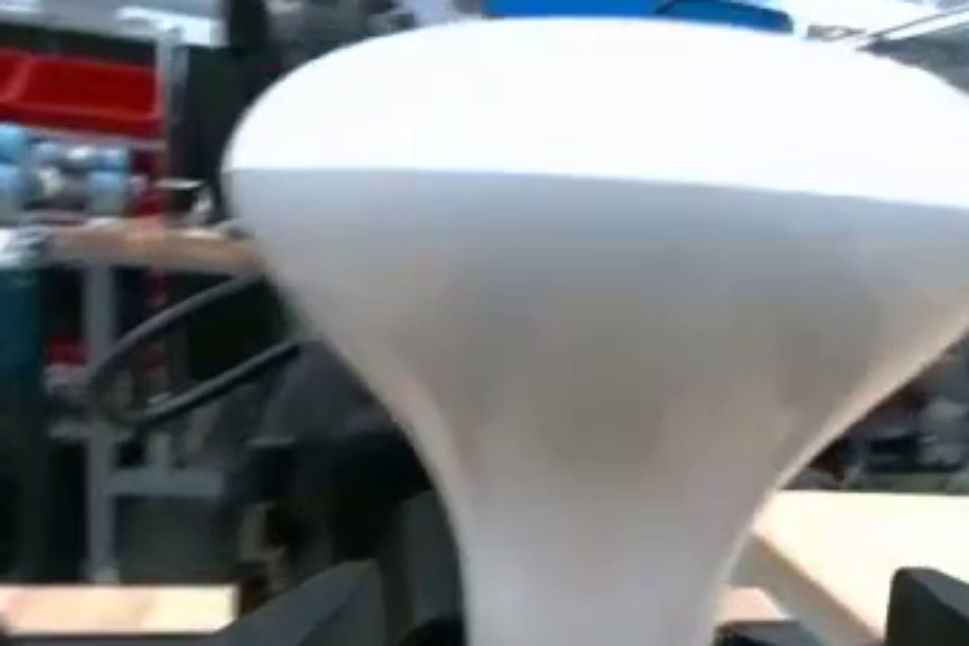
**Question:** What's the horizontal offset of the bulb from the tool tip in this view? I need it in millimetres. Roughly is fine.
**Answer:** Looks like 3mm left.

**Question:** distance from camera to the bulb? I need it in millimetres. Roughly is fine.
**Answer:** Around 85mm.

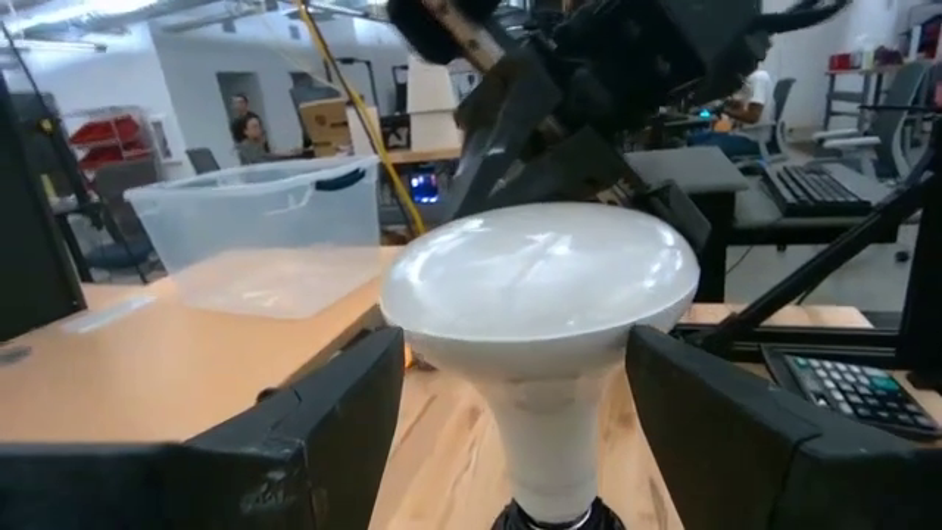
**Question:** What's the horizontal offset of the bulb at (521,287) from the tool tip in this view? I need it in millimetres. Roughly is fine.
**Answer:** Looks like 2mm right.

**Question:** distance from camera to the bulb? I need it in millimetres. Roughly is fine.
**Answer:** Around 124mm.

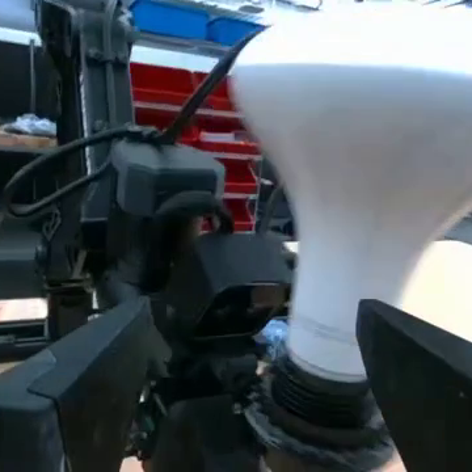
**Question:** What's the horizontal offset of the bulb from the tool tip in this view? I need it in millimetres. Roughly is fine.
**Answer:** Looks like 36mm right.

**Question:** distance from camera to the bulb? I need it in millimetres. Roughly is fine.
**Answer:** Around 100mm.

